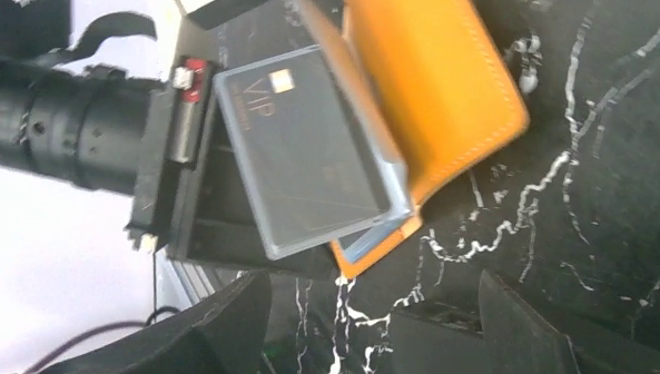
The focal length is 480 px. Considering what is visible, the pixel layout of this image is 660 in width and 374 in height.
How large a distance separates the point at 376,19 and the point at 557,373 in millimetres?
156

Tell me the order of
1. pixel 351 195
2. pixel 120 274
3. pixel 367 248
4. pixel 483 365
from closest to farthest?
1. pixel 483 365
2. pixel 351 195
3. pixel 367 248
4. pixel 120 274

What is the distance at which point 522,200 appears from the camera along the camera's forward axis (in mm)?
166

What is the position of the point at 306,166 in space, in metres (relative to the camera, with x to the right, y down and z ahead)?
(-0.010, -0.009, 0.217)

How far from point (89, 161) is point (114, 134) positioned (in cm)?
1.9

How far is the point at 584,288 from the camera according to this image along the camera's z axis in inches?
5.83

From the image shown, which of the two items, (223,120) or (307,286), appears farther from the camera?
(307,286)

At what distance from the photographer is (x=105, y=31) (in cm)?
24.7

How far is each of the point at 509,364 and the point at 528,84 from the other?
0.096 m

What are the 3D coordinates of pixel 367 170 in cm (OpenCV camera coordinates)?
(1.7, -0.7, 21.4)

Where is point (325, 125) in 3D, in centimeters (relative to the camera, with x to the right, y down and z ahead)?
(-0.1, -2.8, 22.2)

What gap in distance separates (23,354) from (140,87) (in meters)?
0.616

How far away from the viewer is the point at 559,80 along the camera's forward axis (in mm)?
151

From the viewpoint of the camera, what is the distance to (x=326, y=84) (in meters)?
0.227

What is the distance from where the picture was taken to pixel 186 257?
0.805ft

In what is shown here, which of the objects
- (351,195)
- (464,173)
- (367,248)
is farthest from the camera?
(367,248)

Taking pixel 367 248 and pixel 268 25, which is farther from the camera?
pixel 268 25

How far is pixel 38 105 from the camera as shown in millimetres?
243

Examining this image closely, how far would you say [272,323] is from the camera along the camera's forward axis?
377 mm

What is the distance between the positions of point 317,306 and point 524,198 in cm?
17.8

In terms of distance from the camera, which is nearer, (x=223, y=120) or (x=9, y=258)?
(x=223, y=120)

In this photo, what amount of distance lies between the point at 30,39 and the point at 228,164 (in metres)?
0.102

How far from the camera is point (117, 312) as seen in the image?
74.4 cm
